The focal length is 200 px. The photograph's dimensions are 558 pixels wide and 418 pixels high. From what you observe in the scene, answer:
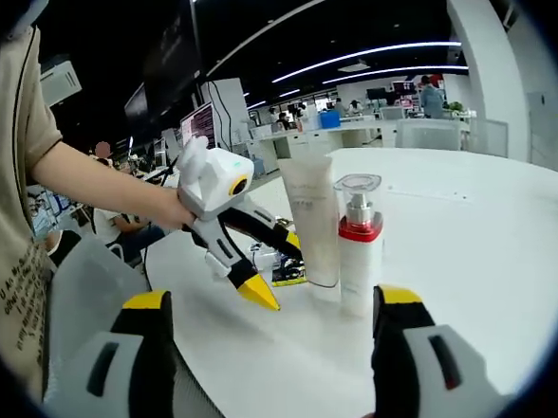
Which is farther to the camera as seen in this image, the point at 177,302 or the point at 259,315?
the point at 177,302

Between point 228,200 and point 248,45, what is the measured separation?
3977 mm

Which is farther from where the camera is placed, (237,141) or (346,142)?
(237,141)

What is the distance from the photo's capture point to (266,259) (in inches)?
14.04

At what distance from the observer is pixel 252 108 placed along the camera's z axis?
497.1 cm

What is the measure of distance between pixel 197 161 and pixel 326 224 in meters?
0.140

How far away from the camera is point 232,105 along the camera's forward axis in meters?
4.079

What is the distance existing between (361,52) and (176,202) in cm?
495.2

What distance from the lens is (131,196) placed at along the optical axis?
208 millimetres

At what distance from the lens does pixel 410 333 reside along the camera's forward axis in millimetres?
50

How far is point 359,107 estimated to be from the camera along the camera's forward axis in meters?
4.132

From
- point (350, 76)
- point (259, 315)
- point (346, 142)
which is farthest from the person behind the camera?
point (350, 76)

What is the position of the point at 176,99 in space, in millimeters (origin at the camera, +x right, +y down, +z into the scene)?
(-373, -400, 574)

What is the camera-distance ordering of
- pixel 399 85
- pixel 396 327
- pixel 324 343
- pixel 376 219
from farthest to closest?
1. pixel 399 85
2. pixel 324 343
3. pixel 376 219
4. pixel 396 327

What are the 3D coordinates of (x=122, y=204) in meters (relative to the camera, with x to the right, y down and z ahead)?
(-0.207, -0.004, 0.206)

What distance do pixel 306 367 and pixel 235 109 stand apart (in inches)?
188.38

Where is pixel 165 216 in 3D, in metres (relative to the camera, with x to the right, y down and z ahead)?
(-0.138, 0.010, 0.216)

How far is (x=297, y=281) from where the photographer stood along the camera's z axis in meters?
0.289

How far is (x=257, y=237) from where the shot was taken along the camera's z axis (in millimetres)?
261

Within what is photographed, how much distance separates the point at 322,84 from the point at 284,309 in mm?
5692

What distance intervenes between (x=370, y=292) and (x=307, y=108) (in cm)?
308.7

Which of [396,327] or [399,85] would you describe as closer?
[396,327]

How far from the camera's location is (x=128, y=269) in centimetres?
32.9
